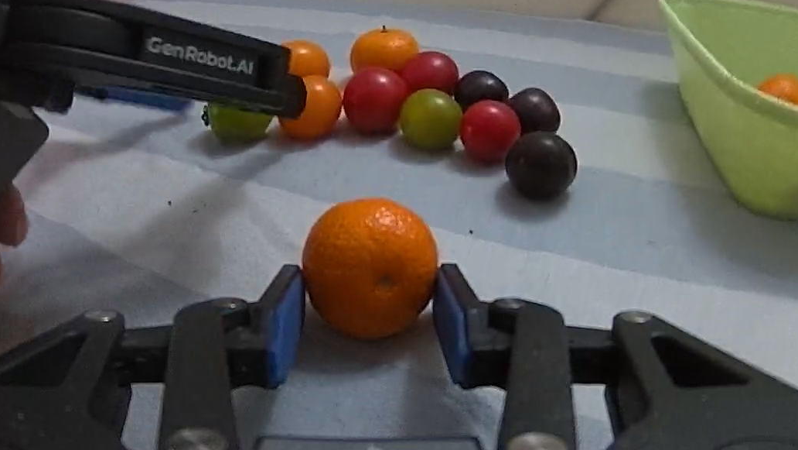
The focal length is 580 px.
1. What's the grasp width for the orange fruit at (370, 254)? (in cm) Digits only.
3.2
2. How far is the green basket at (786, 159) from me, looking through this camera? (in cm) Digits only.
17.2
3. how far between the orange fruit at (370, 254) and the green basket at (786, 159)
(in cm) Digits only.
16.0
4. What depth does the camera see the orange fruit at (370, 254) at? (in cm) Digits only.
13.0
